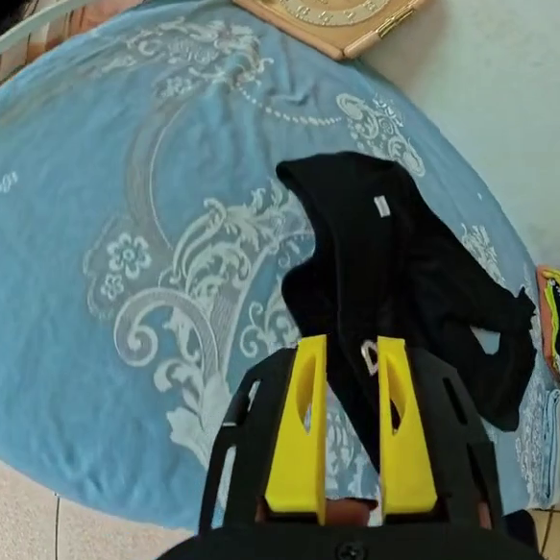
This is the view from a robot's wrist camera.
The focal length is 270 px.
Query: Could you estimate how far point (156, 267) is from the camera?
A. 4.4 inches
B. 8.5 inches
Result: B
Query: Depth to point (465, 485), please.
A. 5.1 inches
B. 2.9 inches
C. 8.8 inches
D. 1.7 inches
Result: D
Query: how far is point (238, 368) from point (253, 335) in real life
A. 1.9 inches
B. 1.2 inches
Result: B
